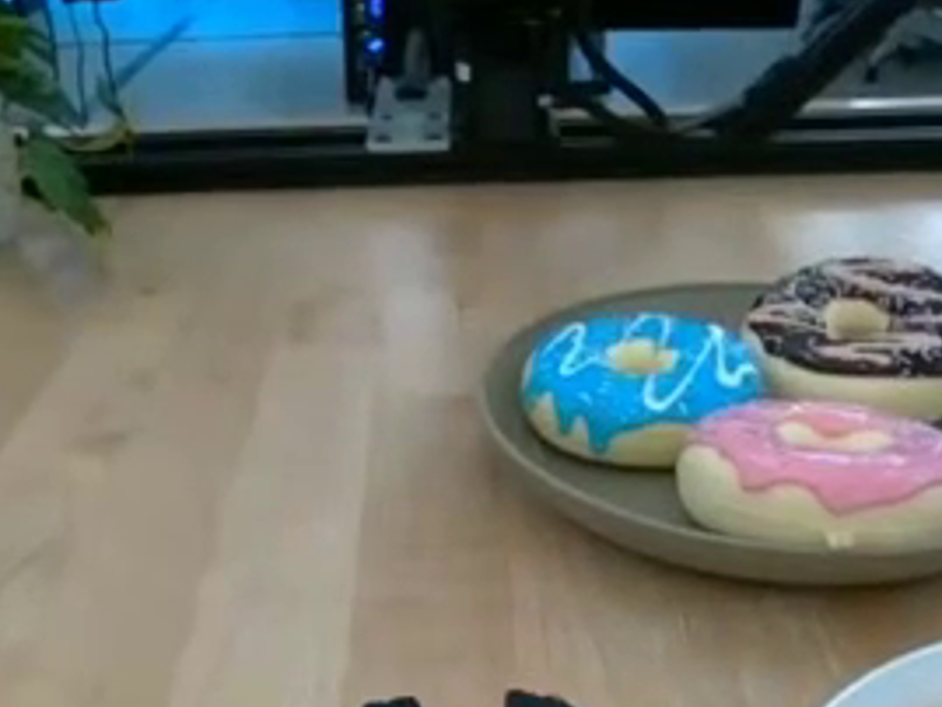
the tiny blue donut at 635,372, width
a. 4.2 cm
b. 2.2 cm
c. 8.1 cm
d. 1.1 cm
c.
Which is the more faraway one, the pink donut at 814,474 or the tiny brown donut at 870,327?
a. the tiny brown donut
b. the pink donut
a.
